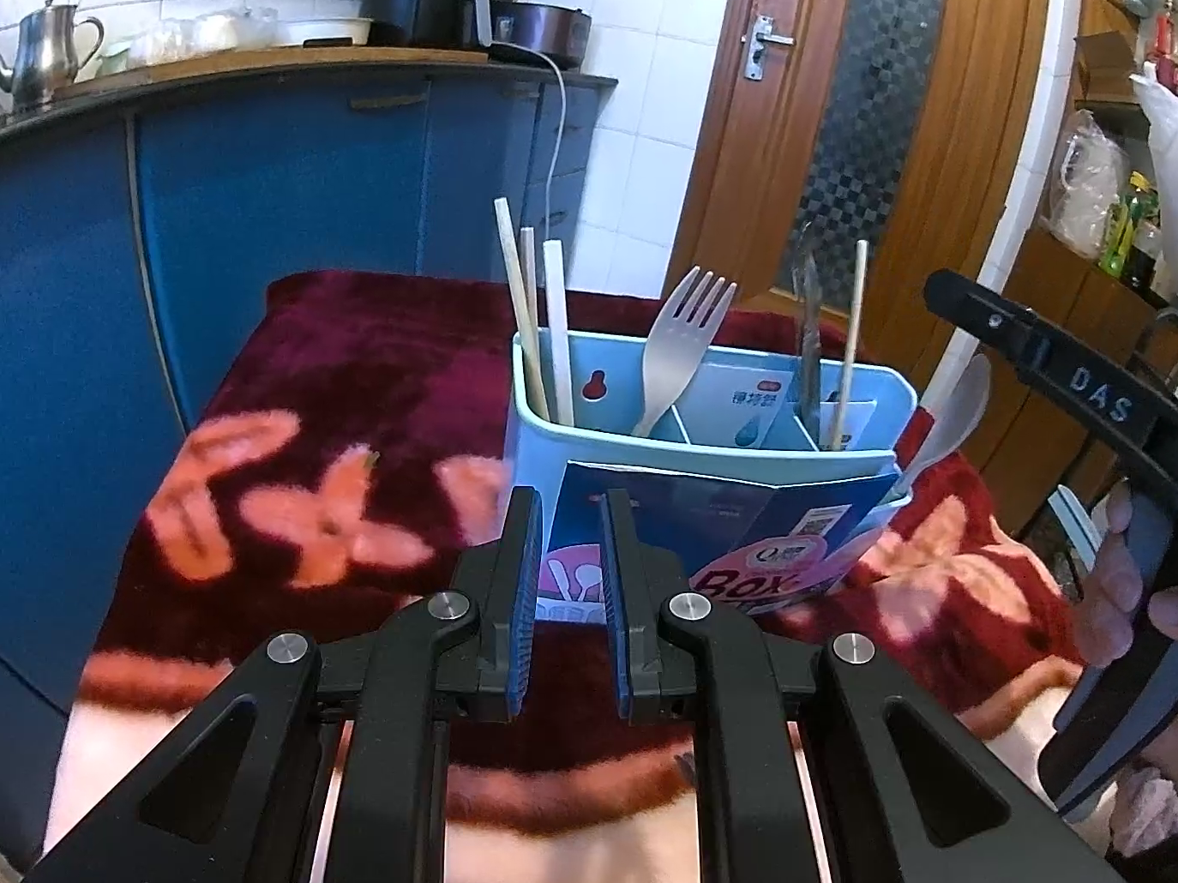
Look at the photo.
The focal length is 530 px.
> Using the knife near (808, 329) as the anchor, say whether the dark red flowered cloth near (347, 381) is right or left of it in the image.
Options: right | left
left
> Considering the location of the spoon near (956, 415), what displacement along the camera's left/right, up/down and forward/back would the fork near (686, 346) need to reach it?
Options: 12.4cm right, 3.0cm down and 2.1cm back | 12.4cm left, 3.0cm up and 2.1cm back | 12.4cm right, 3.0cm up and 2.1cm back | 12.4cm left, 3.0cm down and 2.1cm back
12.4cm right, 3.0cm down and 2.1cm back
> In the photo, is the wooden door near (879, 106) right or left of the dark red flowered cloth near (347, 381)?
Options: left | right
right
